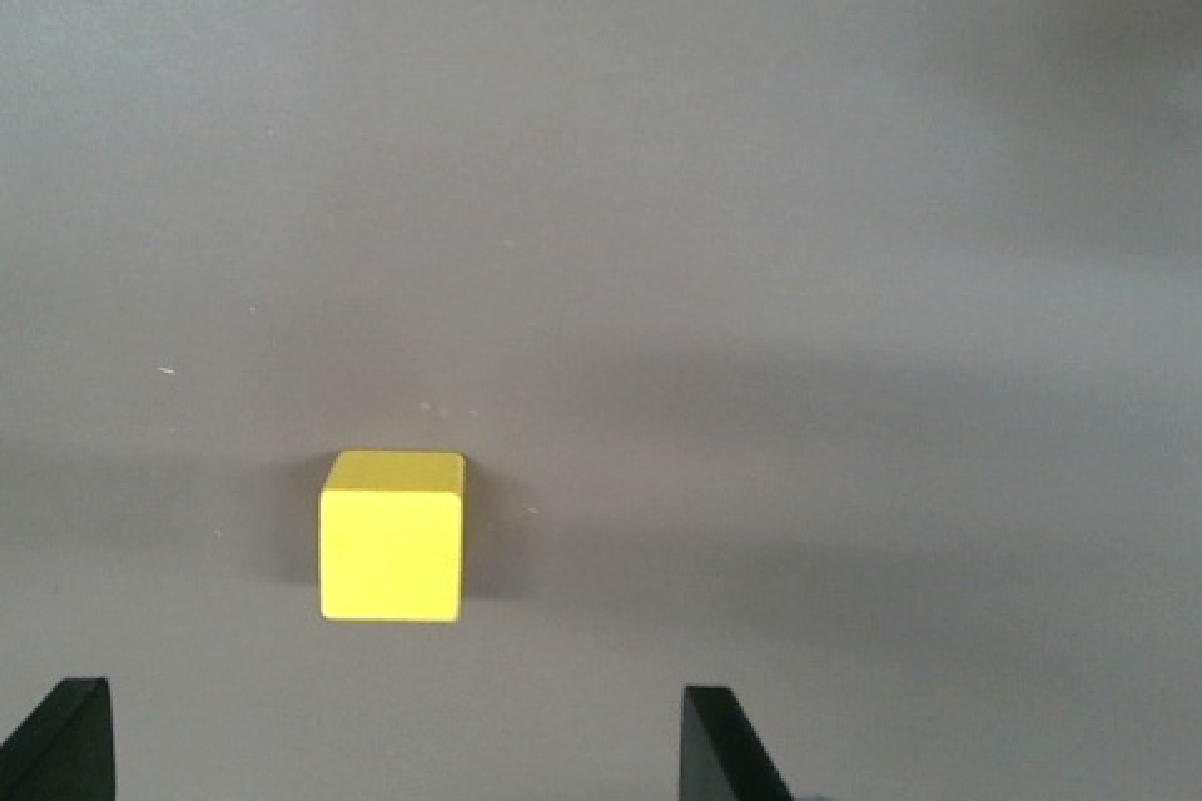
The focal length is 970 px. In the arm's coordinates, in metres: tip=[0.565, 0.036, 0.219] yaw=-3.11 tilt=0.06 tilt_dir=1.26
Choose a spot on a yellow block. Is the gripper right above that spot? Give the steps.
Yellow block: pixel (389, 501)
Going straight down, the gripper lands at: (448, 410)
Offset right in the picture ≈ -0.019 m
Offset up in the picture ≈ -0.021 m
Picture right, in the arm's axes = (cos(yaw), sin(yaw)) = (cos(-3.11), sin(-3.11)) = (-1.000, -0.032)
Picture up, in the arm's axes = (-sin(yaw), cos(yaw)) = (0.032, -1.000)
Move = offset right × picture right + offset up × picture up = -0.019 × (-1.000, -0.032) + (-0.021) × (0.032, -1.000) = (0.018, 0.022) m
New position = tip + move = (0.565, 0.036) + (0.018, 0.022) = (0.583, 0.058) m
Length of the move = √(0.018² + 0.022²) = 0.028 m
Lined up (within 0.02 m)? 0.028 ≥ 0.02, so no
